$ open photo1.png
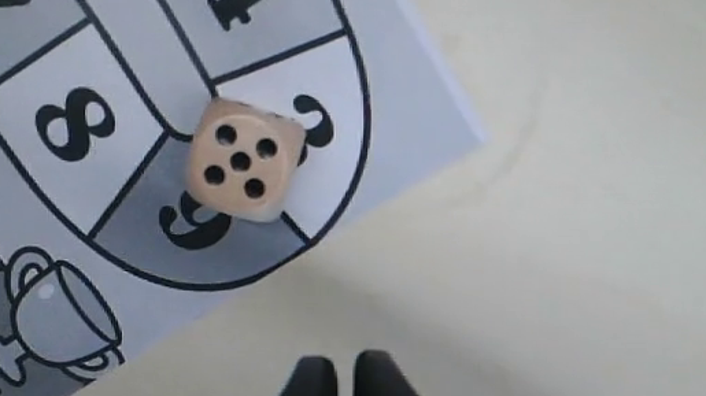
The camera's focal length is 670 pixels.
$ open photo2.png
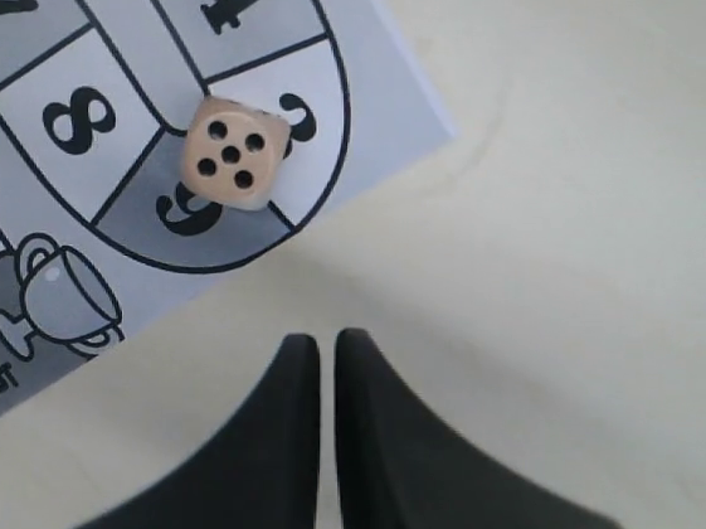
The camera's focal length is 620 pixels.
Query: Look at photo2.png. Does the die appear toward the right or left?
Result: Left.
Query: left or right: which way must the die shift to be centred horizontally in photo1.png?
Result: Right.
